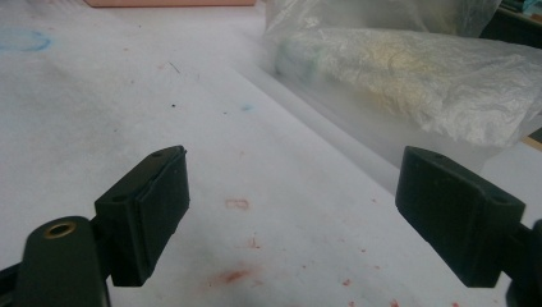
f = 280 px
Would the point at (175, 200) be more than 0.045 meters from the camera in this shot? True or false?
True

Would the point at (88, 234) be more than 0.048 meters from the camera in this shot? True or false?
True

Would the point at (347, 13) be more than 0.5 meters from the camera in this shot? True or false?
False

Would the point at (491, 169) be more than 0.2 meters from the camera in this shot? True or false?
True

